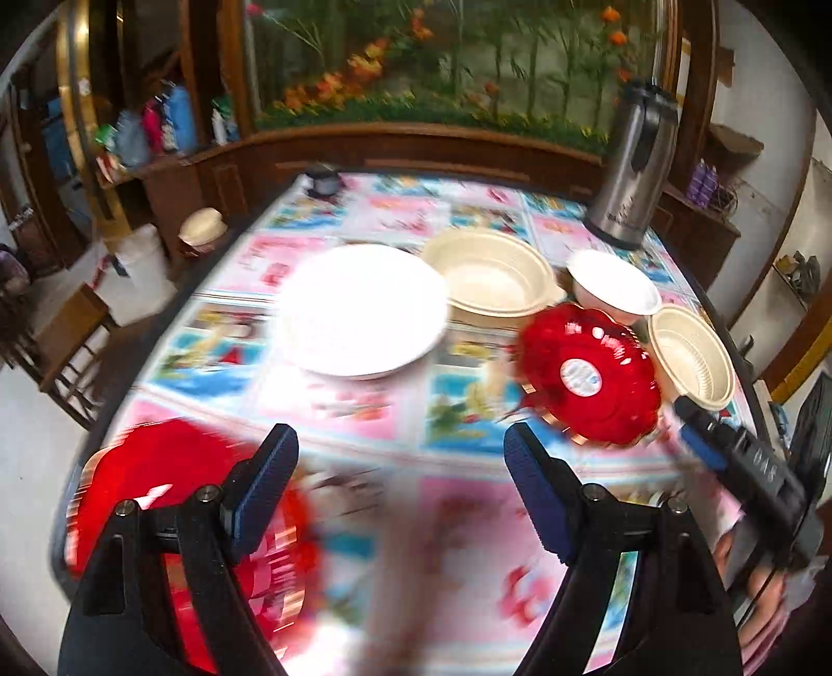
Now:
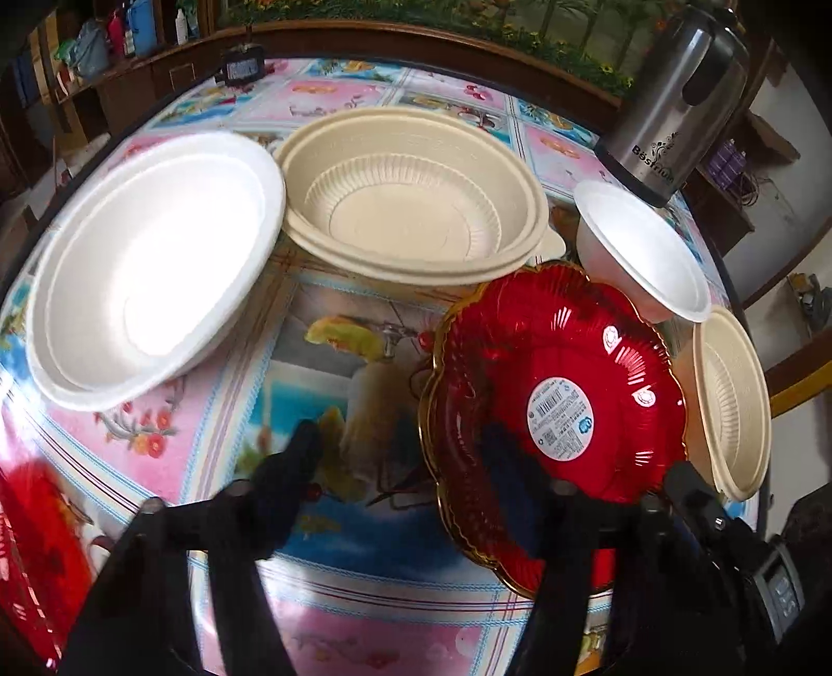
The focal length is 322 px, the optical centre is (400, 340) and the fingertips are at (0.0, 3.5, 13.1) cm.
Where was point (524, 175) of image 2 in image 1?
[540, 261]
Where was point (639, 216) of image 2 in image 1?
[607, 268]
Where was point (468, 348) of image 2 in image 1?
[528, 349]
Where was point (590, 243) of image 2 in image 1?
[580, 289]
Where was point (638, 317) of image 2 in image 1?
[613, 322]
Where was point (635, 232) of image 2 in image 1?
[605, 279]
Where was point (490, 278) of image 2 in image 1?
[531, 313]
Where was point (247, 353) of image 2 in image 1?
[422, 363]
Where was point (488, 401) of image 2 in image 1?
[543, 372]
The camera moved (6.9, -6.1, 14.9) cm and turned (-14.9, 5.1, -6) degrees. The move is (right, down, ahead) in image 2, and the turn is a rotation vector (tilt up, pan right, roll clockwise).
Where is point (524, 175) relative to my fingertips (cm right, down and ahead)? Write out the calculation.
In image 1: (540, 261)
Lens distortion: too large to triangulate
Depth by eye ≈ 15.7 cm
Right of the camera ≈ 7.2 cm
Down from the camera ≈ -9.5 cm
Offset = (right, down, depth) − fingertips = (7.2, -9.5, 15.7) − (0.0, 3.5, 13.1) = (7.2, -13.0, 2.6) cm
Is that point where the fingertips would close? no
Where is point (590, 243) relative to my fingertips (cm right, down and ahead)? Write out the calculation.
In image 1: (580, 289)
Lens distortion: too large to triangulate
Depth by eye ≈ 15.9 cm
Right of the camera ≈ 11.3 cm
Down from the camera ≈ -5.7 cm
Offset = (right, down, depth) − fingertips = (11.3, -5.7, 15.9) − (0.0, 3.5, 13.1) = (11.3, -9.2, 2.8) cm
Is that point where the fingertips would close? no
